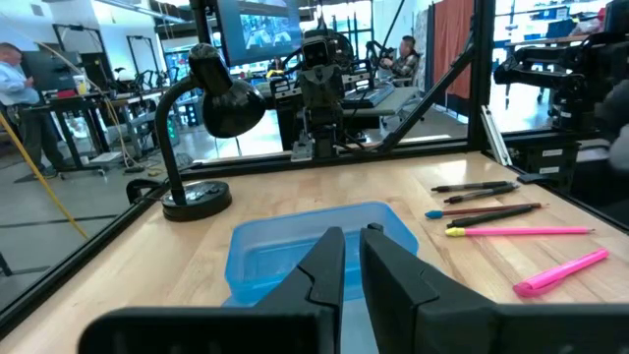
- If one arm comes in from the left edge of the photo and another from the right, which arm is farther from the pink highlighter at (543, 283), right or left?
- left
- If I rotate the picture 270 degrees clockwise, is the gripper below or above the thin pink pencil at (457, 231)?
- below
